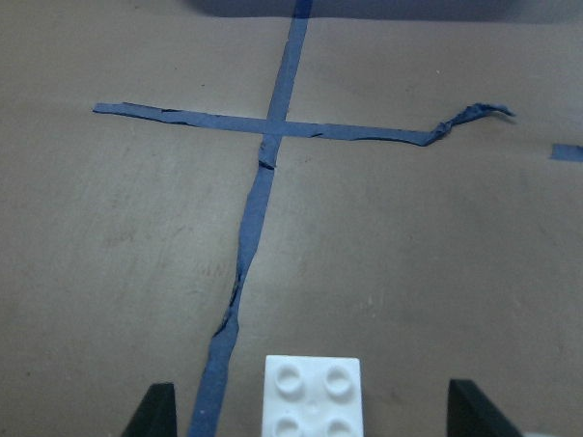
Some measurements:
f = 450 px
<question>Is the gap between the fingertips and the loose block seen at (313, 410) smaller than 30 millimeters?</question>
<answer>Yes</answer>
